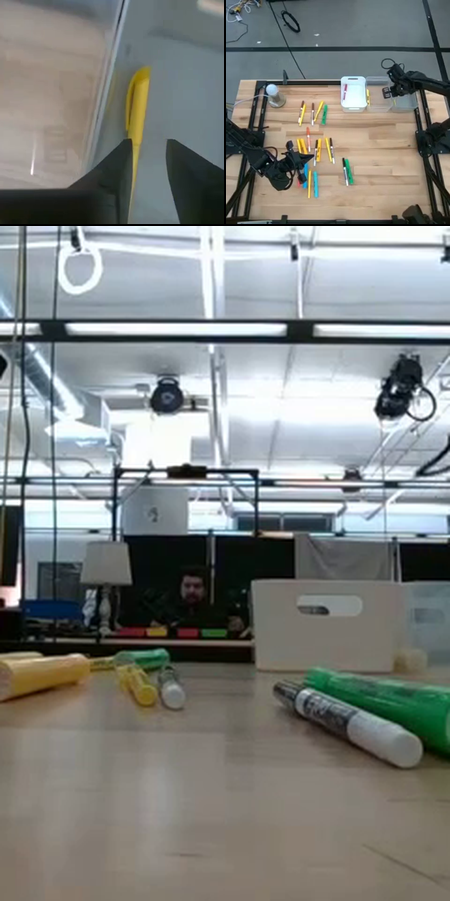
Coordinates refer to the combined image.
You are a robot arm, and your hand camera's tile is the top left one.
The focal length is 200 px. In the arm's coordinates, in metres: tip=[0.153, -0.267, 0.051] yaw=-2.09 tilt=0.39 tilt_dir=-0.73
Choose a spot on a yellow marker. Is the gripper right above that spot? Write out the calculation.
Yellow marker: pixel (137, 102)
Where the gripper would land: (137, 137)
Offset right in the picture ~ -0.001 m
Offset up in the picture ~ 0.028 m
Picture right, in the arm's axes = (cos(yaw), sin(yaw)) = (cos(-2.09), sin(-2.09)) = (-0.496, -0.868)
Picture up, in the arm's axes = (-sin(yaw), cos(yaw)) = (0.868, -0.496)
Move = offset right * picture right + offset up * picture up = -0.001 * (-0.496, -0.868) + 0.028 * (0.868, -0.496) = (0.025, -0.013) m
Target = tip + move = (0.153, -0.267) + (0.025, -0.013) = (0.178, -0.280) m
Length of the move = sqrt(0.025**2 + (-0.013)**2) = 0.028 m
Lined up (within 0.02 m)? 0.028 >= 0.02, so no
